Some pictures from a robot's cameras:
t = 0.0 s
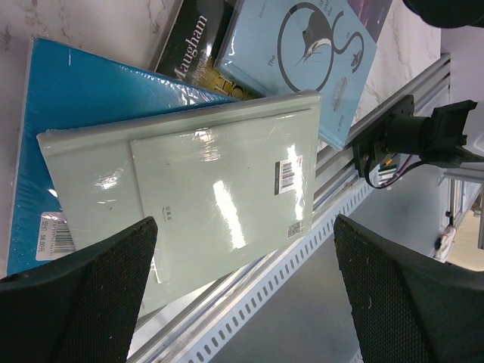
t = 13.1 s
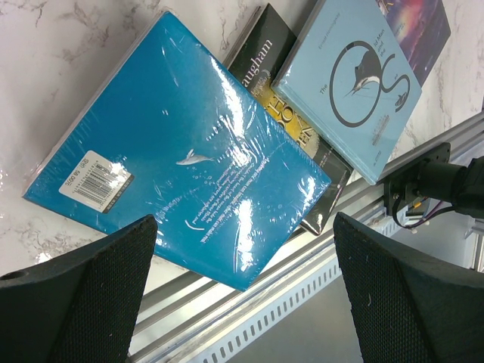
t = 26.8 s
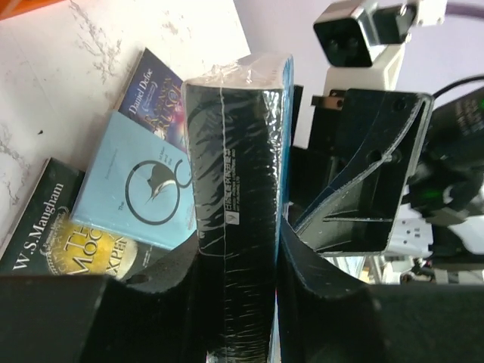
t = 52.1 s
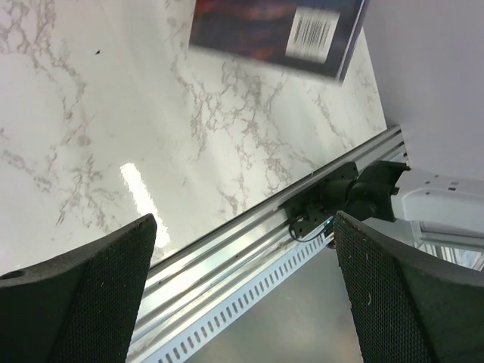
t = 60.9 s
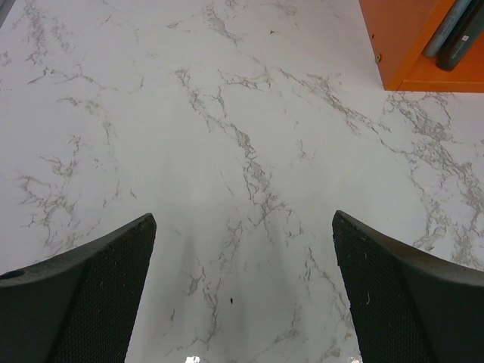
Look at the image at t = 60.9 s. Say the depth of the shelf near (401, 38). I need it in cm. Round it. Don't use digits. twenty-five centimetres
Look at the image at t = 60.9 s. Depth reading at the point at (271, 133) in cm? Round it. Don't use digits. twenty-five centimetres
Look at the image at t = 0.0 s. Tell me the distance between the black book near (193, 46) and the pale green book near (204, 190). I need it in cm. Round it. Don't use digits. twelve centimetres
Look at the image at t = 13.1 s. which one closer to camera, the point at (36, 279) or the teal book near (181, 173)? the point at (36, 279)
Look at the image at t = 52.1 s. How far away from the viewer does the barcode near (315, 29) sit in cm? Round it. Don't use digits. twenty-four centimetres
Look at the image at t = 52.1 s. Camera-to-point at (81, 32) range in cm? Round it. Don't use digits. thirty-three centimetres
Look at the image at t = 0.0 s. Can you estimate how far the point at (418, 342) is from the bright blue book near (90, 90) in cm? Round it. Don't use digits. twenty centimetres
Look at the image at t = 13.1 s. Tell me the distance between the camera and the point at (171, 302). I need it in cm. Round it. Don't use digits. twenty-nine centimetres
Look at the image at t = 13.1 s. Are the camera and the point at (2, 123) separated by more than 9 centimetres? yes
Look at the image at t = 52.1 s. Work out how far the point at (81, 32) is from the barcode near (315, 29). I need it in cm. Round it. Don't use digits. twenty-six centimetres
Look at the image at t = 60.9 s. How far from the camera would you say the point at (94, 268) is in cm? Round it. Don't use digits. nine centimetres
